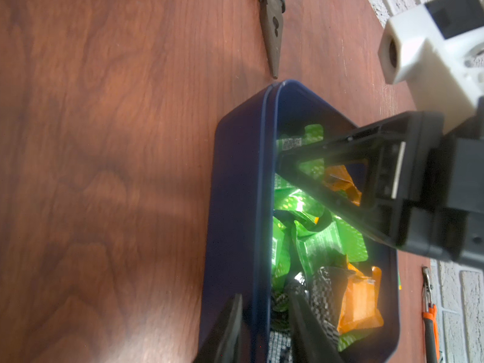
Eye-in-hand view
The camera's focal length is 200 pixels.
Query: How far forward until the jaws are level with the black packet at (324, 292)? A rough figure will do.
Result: approximately 0.05 m
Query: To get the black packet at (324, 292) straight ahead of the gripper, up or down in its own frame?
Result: down
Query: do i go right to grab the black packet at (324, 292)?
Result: yep
